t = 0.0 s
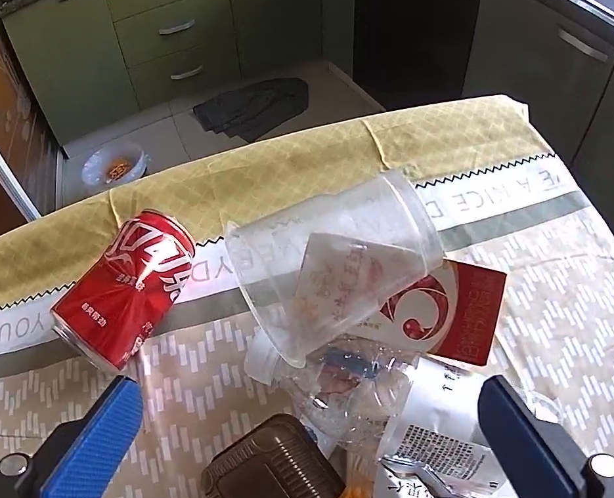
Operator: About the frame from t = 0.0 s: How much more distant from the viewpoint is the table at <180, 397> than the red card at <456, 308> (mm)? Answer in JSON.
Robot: {"value_mm": 49}
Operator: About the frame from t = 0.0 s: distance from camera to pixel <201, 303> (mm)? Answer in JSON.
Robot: {"value_mm": 287}
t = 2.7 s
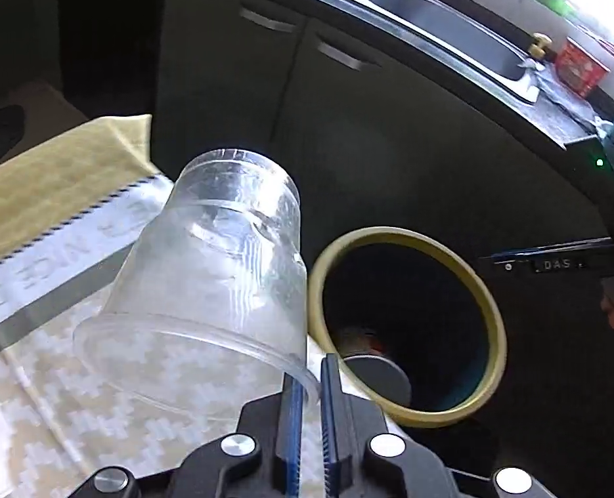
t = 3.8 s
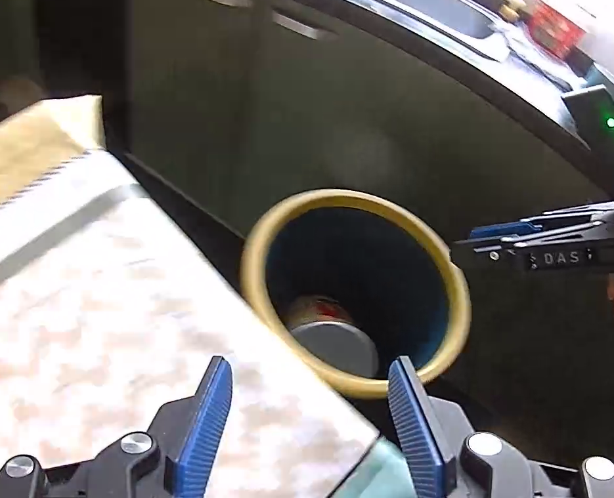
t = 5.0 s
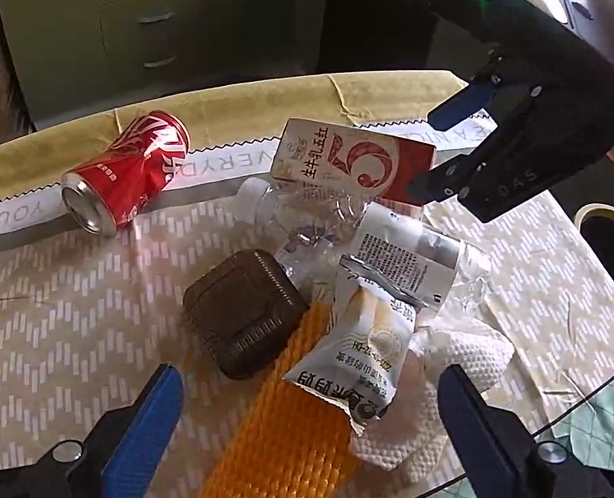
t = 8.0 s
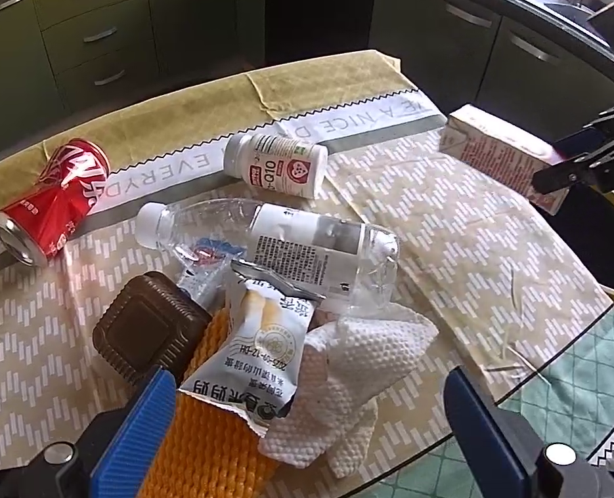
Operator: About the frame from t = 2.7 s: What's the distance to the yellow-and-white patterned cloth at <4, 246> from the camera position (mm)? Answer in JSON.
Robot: {"value_mm": 259}
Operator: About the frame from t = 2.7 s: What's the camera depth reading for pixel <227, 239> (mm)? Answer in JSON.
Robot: {"value_mm": 115}
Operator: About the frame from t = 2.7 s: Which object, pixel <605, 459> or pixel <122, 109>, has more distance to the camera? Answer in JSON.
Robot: {"value": "pixel <122, 109>"}
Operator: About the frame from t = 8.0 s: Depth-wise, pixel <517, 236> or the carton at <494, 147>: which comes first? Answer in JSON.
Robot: {"value": "carton at <494, 147>"}
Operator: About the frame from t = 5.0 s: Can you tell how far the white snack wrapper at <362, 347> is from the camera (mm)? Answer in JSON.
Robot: {"value_mm": 183}
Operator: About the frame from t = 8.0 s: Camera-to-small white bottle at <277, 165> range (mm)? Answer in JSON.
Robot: {"value_mm": 317}
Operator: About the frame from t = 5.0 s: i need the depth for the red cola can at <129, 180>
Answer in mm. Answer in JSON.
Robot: {"value_mm": 277}
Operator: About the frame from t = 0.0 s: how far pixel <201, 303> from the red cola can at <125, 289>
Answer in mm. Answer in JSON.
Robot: {"value_mm": 67}
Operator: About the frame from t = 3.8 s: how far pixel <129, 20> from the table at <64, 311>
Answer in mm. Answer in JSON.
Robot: {"value_mm": 849}
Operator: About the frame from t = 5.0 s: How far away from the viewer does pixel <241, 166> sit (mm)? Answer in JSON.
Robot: {"value_mm": 363}
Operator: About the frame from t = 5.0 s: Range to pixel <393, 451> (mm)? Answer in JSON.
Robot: {"value_mm": 185}
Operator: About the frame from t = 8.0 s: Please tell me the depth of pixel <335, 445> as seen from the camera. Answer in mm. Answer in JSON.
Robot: {"value_mm": 207}
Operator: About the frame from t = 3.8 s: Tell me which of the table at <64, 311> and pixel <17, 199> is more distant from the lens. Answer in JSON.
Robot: {"value": "pixel <17, 199>"}
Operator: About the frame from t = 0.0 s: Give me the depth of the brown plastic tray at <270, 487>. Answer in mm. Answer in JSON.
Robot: {"value_mm": 173}
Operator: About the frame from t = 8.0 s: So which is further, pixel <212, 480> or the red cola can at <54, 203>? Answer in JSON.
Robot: {"value": "red cola can at <54, 203>"}
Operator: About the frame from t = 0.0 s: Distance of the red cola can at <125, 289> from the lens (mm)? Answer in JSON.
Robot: {"value_mm": 231}
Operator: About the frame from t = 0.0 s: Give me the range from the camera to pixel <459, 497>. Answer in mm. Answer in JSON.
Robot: {"value_mm": 152}
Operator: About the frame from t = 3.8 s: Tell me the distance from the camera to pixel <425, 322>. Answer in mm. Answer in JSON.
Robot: {"value_mm": 429}
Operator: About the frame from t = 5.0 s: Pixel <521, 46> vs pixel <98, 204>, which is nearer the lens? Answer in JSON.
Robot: {"value": "pixel <521, 46>"}
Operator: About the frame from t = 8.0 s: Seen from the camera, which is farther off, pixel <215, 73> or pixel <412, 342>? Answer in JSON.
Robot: {"value": "pixel <215, 73>"}
